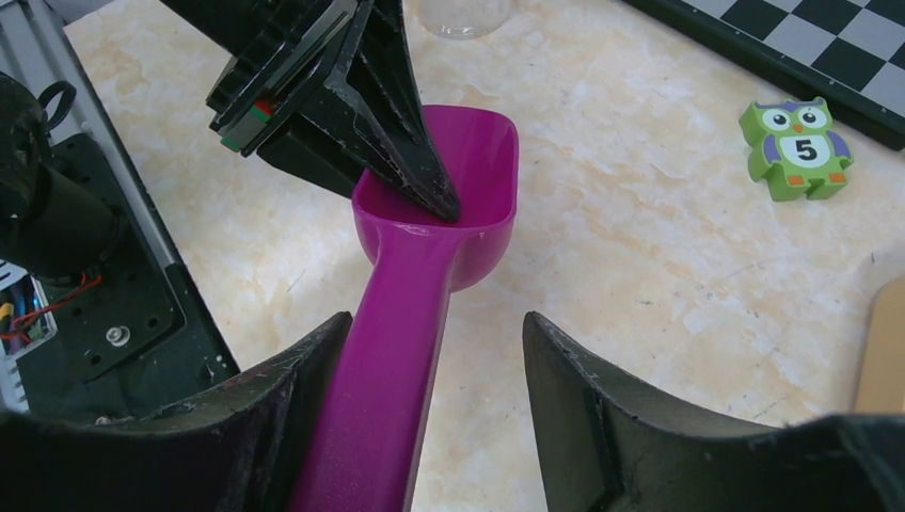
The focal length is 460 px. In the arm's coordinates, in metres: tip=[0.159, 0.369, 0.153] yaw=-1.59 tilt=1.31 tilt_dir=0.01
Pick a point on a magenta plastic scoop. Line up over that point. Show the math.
Magenta plastic scoop: at (431, 256)
Spot straight below the gripper: (440, 322)
Offset right in the picture ≈ -0.001 m
Offset up in the picture ≈ 0.015 m
Picture right, in the arm's axes = (cos(yaw), sin(yaw)) = (cos(-1.59), sin(-1.59)) = (-0.019, -1.000)
Picture up, in the arm's axes = (-sin(yaw), cos(yaw)) = (1.000, -0.019)
Move = offset right × picture right + offset up × picture up = -0.001 × (-0.019, -1.000) + 0.015 × (1.000, -0.019) = (0.015, 0.001) m
Goal = tip + move = (0.159, 0.369) + (0.015, 0.001) = (0.174, 0.370) m
Distance to move = √(0.015² + 0.001²) = 0.015 m
Lined up to begin with (within 0.02 m)? 0.015 < 0.02, so yes
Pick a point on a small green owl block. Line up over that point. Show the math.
Small green owl block: at (799, 159)
Spot straight below the gripper: (440, 322)
Offset right in the picture ≈ 0.218 m
Offset up in the picture ≈ 0.138 m
Picture right, in the arm's axes = (cos(yaw), sin(yaw)) = (cos(-1.59), sin(-1.59)) = (-0.019, -1.000)
Picture up, in the arm's axes = (-sin(yaw), cos(yaw)) = (1.000, -0.019)
Move = offset right × picture right + offset up × picture up = 0.218 × (-0.019, -1.000) + 0.138 × (1.000, -0.019) = (0.134, -0.221) m
Goal = tip + move = (0.159, 0.369) + (0.134, -0.221) = (0.293, 0.148) m
Distance to move = √(0.134² + (-0.221)²) = 0.258 m
Lined up to begin with (within 0.02 m)? 0.258 ≥ 0.02, so no
